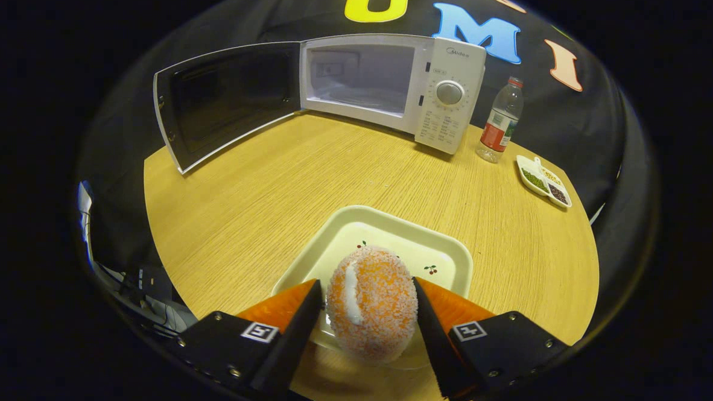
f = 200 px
> Depth of point x=466, y=262 from the viewer? Answer in meters.
0.155
> Say whether the microwave at pixel x=455, y=93 sits closer to the lens than point x=352, y=298 does. Return a boolean.
False
> How far is the sugar-coated pastry at pixel x=372, y=304 from where the picture was taken? Answer in meters.
0.093
> The cream tray at pixel x=443, y=249 is how far from the camera? Answer in meters.
0.178
> Quick one: the wooden table at pixel x=250, y=198 or point x=488, y=172, which is farther out from the camera?
point x=488, y=172
> Find the depth of point x=389, y=120. Answer in meters.
0.350
